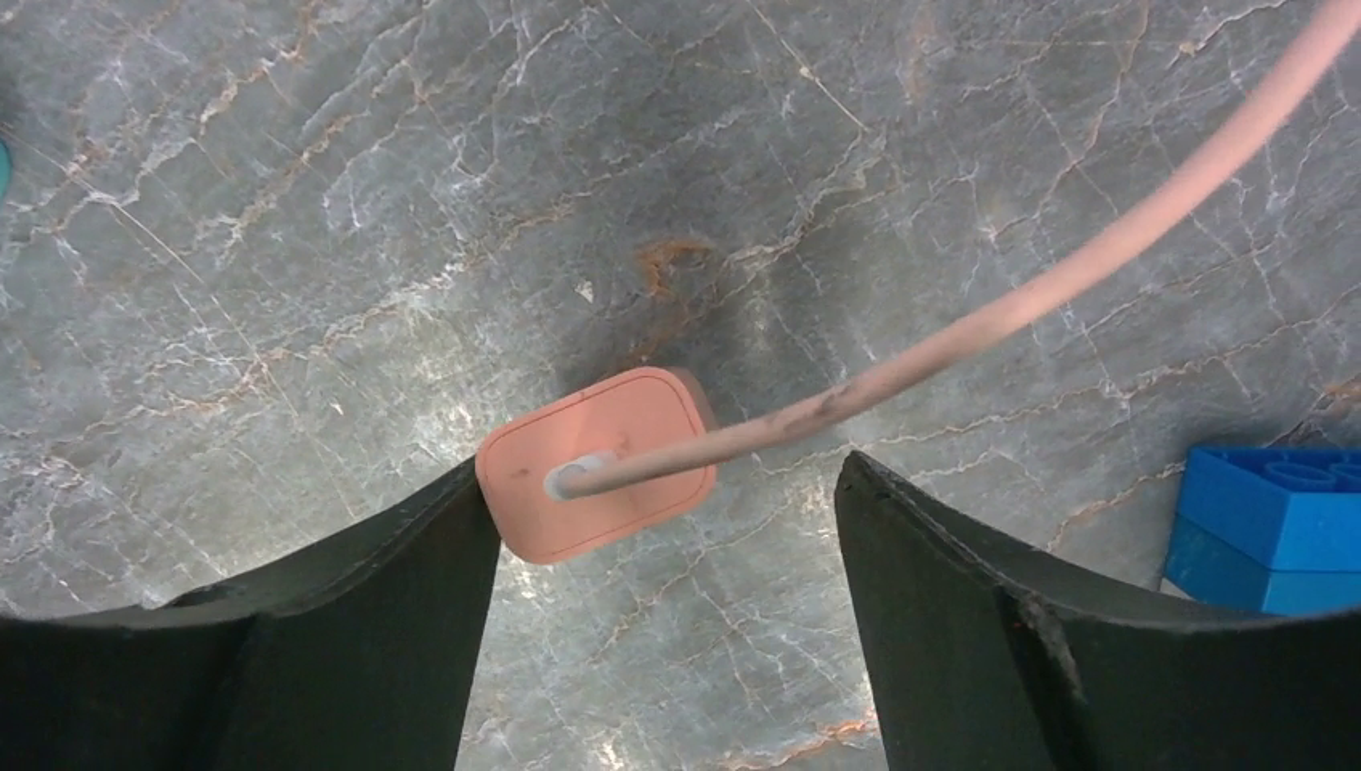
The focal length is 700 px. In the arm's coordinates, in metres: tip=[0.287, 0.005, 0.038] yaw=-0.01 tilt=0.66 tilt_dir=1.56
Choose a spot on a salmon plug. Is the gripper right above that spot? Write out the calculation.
Salmon plug: at (597, 463)
Going straight down, the gripper lands at: (669, 465)
Offset right in the picture ≈ -0.013 m
Offset up in the picture ≈ 0.008 m
Picture right, in the arm's axes = (cos(yaw), sin(yaw)) = (cos(-0.01), sin(-0.01)) = (1.000, -0.010)
Picture up, in the arm's axes = (-sin(yaw), cos(yaw)) = (0.010, 1.000)
Move = offset right * picture right + offset up * picture up = -0.013 * (1.000, -0.010) + 0.008 * (0.010, 1.000) = (-0.013, 0.008) m
New position = tip + move = (0.287, 0.005) + (-0.013, 0.008) = (0.274, 0.013) m
Distance to move = sqrt((-0.013)^2 + 0.008^2) = 0.015 m
Lined up (within 0.02 m)? 0.015 < 0.02, so yes
